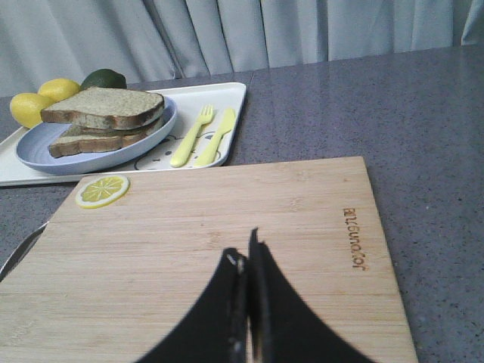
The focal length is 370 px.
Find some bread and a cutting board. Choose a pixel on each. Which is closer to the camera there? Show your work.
Bread: at (98, 107), depth ≈ 50.0 cm
Cutting board: at (113, 274), depth ≈ 31.6 cm
Depths: 31.6 < 50.0
Closer to the camera: cutting board
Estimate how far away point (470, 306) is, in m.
0.259
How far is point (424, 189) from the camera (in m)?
0.365
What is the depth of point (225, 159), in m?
0.452
